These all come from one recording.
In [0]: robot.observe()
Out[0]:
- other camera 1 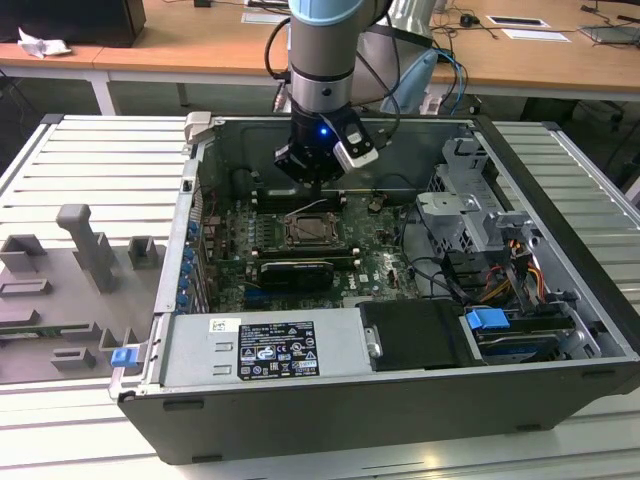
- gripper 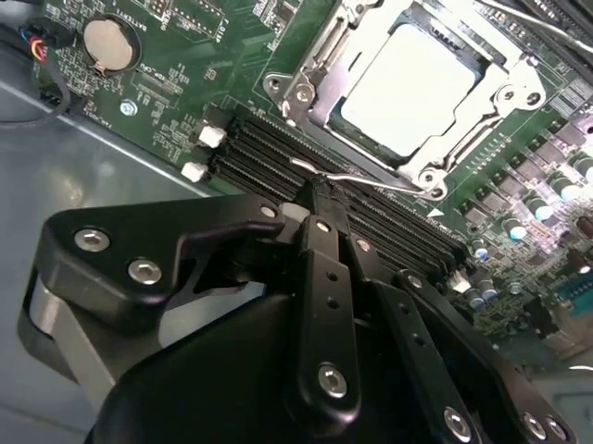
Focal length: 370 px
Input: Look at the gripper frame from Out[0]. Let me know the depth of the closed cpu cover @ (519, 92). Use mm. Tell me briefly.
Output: I'd estimate 148mm.
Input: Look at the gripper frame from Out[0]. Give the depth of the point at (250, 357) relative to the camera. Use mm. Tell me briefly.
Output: About 68mm from the camera.
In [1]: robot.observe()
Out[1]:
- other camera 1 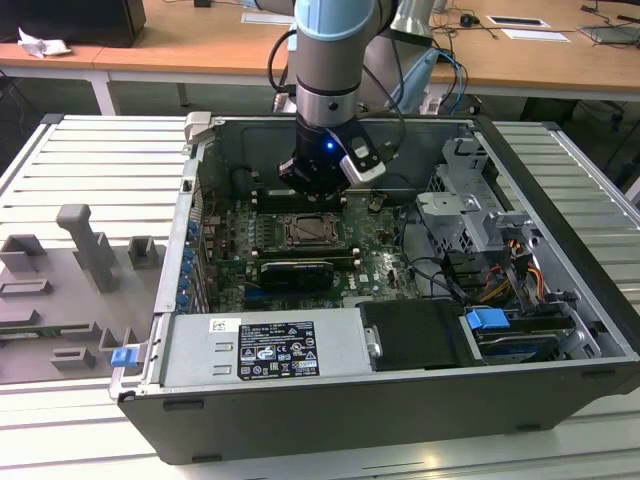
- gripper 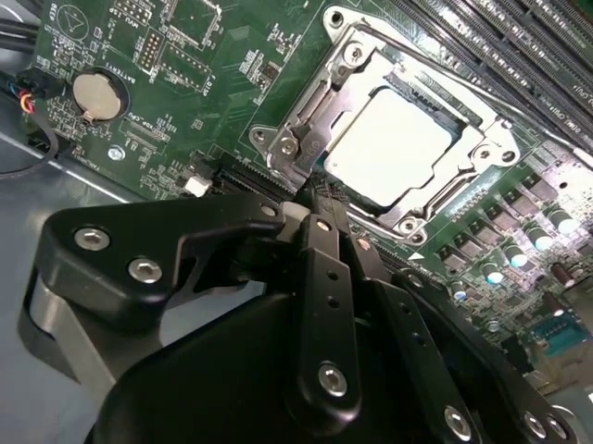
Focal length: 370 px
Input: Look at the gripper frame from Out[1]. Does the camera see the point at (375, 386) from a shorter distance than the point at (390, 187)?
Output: yes
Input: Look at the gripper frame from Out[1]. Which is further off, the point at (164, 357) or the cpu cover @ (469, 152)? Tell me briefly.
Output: The cpu cover @ (469, 152) lies farther out.
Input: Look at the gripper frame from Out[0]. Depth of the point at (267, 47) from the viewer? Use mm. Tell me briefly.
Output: 151mm or so.
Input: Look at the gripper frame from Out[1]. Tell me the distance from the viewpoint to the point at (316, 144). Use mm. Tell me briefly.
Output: It's about 156mm away.
